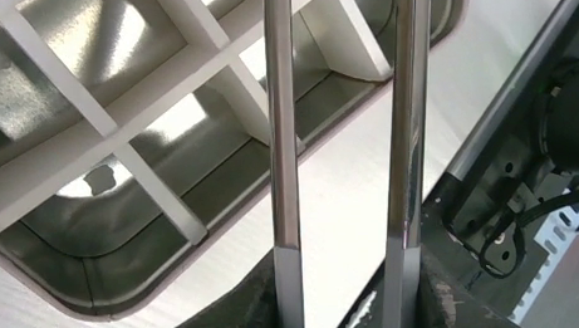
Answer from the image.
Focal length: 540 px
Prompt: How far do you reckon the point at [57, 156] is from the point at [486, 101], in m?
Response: 0.218 m or so.

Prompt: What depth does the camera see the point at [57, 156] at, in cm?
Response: 17.9 cm.

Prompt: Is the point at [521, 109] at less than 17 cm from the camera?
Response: nope

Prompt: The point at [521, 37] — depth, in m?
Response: About 0.294 m from the camera.

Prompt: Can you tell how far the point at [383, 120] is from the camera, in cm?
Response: About 26.9 cm.

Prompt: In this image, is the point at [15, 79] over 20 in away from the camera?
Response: nope

